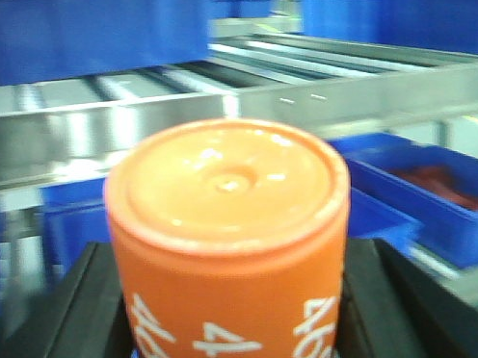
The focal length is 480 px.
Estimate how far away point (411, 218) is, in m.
1.423
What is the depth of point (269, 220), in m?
0.077
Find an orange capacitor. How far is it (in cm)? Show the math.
Location: (226, 217)
Opposite edges: (115, 254), (344, 254)
Size in the image = 344 − 115 = 229 px
Actual size ≈ 4.0 cm
Distance from the camera = focal length × actual size ÷ size in the image = 480 × 4.0 ÷ 229 = 8.4 cm
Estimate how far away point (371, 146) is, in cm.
204.6
